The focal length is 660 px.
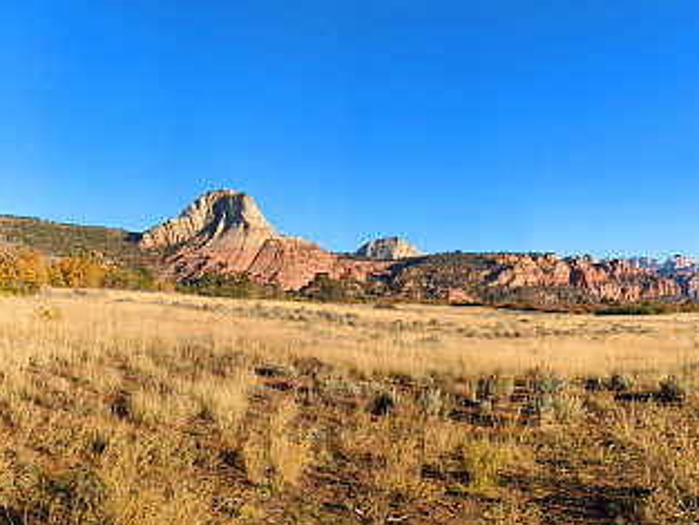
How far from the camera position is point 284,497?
7634 millimetres

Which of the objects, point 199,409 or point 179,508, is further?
point 199,409

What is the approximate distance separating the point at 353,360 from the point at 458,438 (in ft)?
21.1

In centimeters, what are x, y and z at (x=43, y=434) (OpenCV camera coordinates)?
(-358, 209, 893)

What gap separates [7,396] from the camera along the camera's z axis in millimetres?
10305

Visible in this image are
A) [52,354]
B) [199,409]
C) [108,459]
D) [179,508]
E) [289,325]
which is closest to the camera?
[179,508]

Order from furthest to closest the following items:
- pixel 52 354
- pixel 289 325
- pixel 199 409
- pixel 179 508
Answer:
pixel 289 325 → pixel 52 354 → pixel 199 409 → pixel 179 508

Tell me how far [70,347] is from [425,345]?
1050cm

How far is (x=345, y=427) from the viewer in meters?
10.4

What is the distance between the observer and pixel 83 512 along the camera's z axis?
6515 millimetres

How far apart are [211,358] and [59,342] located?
119 inches

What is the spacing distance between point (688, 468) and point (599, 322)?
40.1m

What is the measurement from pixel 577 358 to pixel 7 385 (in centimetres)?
1286

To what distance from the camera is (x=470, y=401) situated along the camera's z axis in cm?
1242

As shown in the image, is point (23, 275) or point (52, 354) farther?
point (23, 275)

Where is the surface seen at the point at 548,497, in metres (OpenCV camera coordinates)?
(2.38, 2.74, 7.50)

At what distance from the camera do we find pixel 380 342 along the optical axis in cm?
2172

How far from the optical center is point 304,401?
12.1 meters

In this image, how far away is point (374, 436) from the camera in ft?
32.3

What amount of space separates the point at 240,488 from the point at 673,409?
755 centimetres

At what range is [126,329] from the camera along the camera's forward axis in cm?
1866

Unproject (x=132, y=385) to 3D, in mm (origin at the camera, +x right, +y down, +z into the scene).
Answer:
(-3542, 2103, 12304)

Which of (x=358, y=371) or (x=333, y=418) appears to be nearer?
(x=333, y=418)
